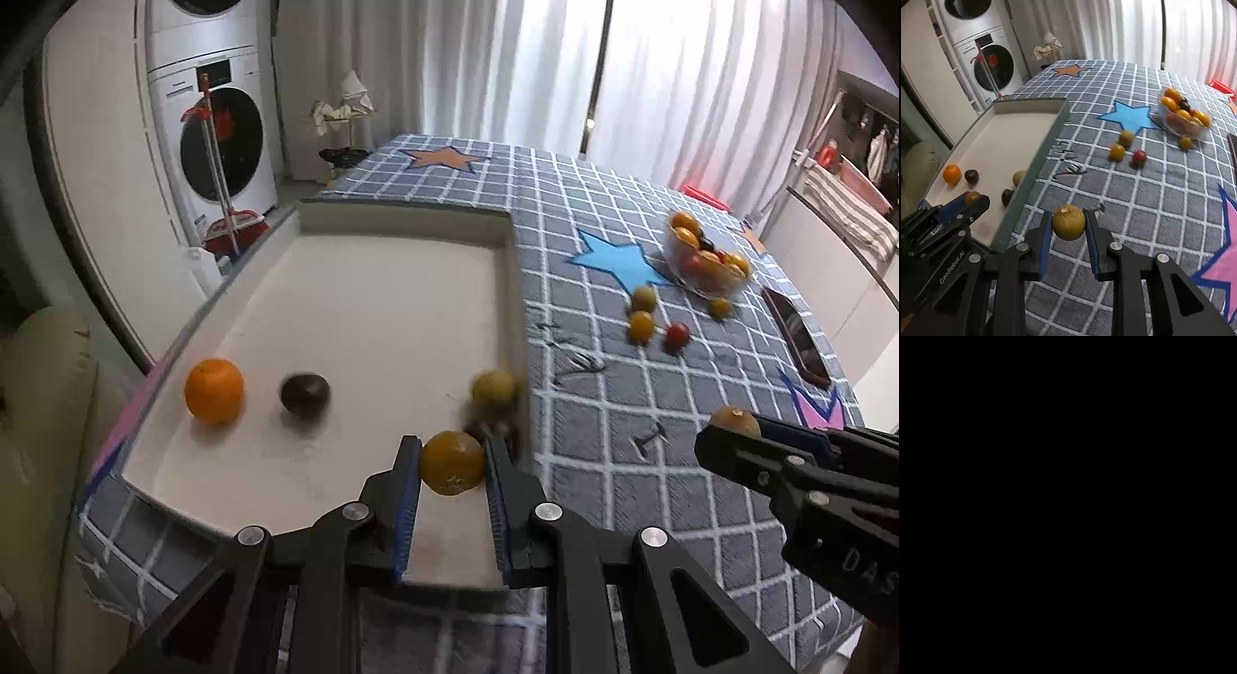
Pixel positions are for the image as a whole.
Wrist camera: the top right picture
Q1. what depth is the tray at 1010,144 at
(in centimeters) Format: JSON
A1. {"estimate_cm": 28.6}

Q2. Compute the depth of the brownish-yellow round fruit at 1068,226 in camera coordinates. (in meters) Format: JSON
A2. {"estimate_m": 0.103}

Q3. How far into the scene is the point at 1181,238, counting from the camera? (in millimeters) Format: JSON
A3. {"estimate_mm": 145}

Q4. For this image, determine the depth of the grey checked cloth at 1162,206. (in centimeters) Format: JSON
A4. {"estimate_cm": 17.5}

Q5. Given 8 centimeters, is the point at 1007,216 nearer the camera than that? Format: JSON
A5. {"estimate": false}

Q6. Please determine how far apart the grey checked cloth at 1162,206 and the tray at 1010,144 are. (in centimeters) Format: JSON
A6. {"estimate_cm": 27.4}

